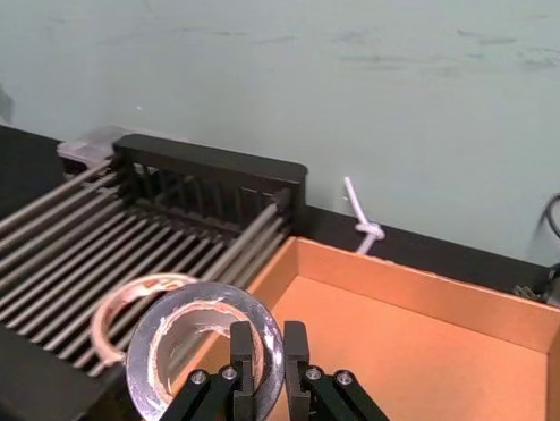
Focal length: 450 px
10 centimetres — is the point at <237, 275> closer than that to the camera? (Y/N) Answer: N.
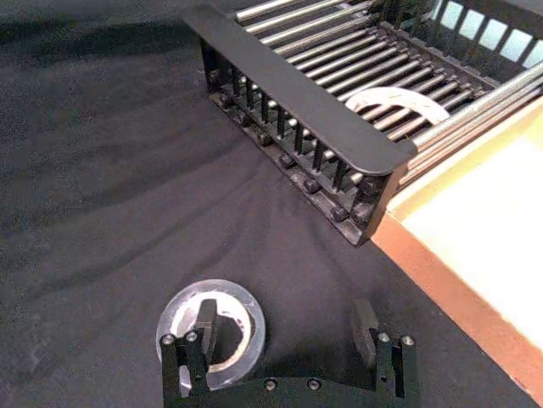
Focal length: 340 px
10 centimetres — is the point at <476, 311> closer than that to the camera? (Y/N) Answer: N.
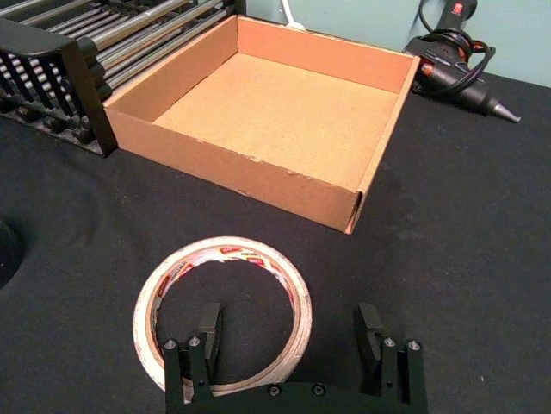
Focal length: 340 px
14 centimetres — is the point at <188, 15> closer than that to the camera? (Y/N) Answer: N.
